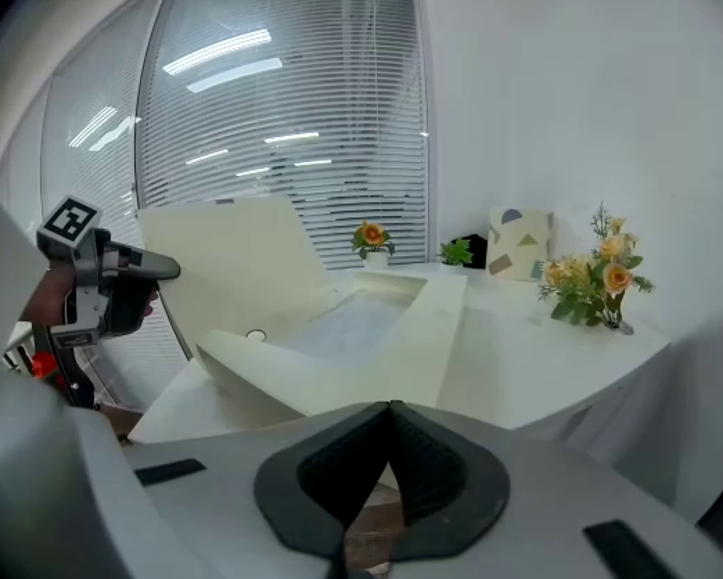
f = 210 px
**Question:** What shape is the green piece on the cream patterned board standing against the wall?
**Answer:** The green piece is a triangle.

**Question:** Along the optical axis, what's the offset from the box at (402, 346) to the surface at (355, 129)?
**Answer:** 42.3 cm.

**Question:** From where this photo was taken, how far away is the surface at (381, 388)?
**Answer:** 13.0 cm.

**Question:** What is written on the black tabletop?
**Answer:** The tabletop is white, with no visible writing

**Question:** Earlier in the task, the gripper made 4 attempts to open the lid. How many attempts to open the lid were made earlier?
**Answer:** 4 attempts

**Question:** From where the camera stands, is the surface at (297, 110) or the surface at (578, 215) closer?
**Answer:** The surface at (578, 215).

**Question:** Looking at this photo, what's the depth of the surface at (454, 291)?
**Answer:** 27.1 cm.

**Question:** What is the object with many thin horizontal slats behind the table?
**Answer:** Window blinds

